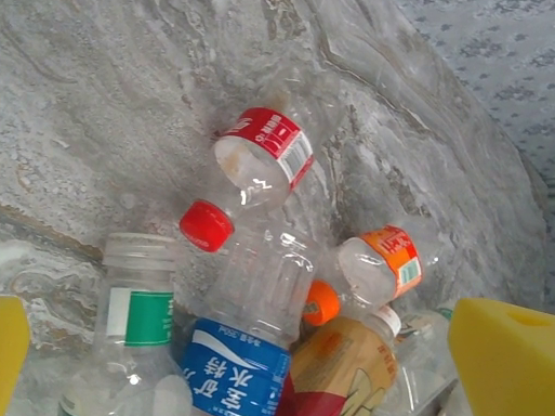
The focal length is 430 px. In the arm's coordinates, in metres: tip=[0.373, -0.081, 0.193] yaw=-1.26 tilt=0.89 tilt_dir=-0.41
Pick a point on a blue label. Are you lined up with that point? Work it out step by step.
Blue label: pixel (234, 369)
Going straight down, the gripper lands at: (31, 271)
Error right in the image ≈ 0.098 m
Error up in the image ≈ -0.055 m
Image right, in the arm's axes = (cos(yaw), sin(yaw)) = (cos(-1.26), sin(-1.26)) = (0.306, -0.952)
Image up, in the arm's axes = (-sin(yaw), cos(yaw)) = (0.952, 0.306)
Move = error right * image right + error up * image up = 0.098 * (0.306, -0.952) + (-0.055) * (0.952, 0.306) = (-0.022, -0.110) m
New position = tip + move = (0.373, -0.081) + (-0.022, -0.110) = (0.351, -0.191) m
Distance to move = sqrt((-0.022)^2 + (-0.110)^2) = 0.112 m
Lined up (within 0.02 m)? 0.112 >= 0.02, so no
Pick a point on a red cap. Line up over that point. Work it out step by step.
Red cap: pixel (206, 225)
Going straight down, the gripper lands at: (31, 271)
Error right in the image ≈ 0.087 m
Error up in the image ≈ 0.026 m
Image right, in the arm's axes = (cos(yaw), sin(yaw)) = (cos(-1.26), sin(-1.26)) = (0.306, -0.952)
Image up, in the arm's axes = (-sin(yaw), cos(yaw)) = (0.952, 0.306)
Move = error right * image right + error up * image up = 0.087 * (0.306, -0.952) + 0.026 * (0.952, 0.306) = (0.051, -0.075) m
New position = tip + move = (0.373, -0.081) + (0.051, -0.075) = (0.424, -0.156) m
Distance to move = sqrt(0.051^2 + (-0.075)^2) = 0.091 m
Already lined up (within 0.02 m)? 0.091 >= 0.02, so no
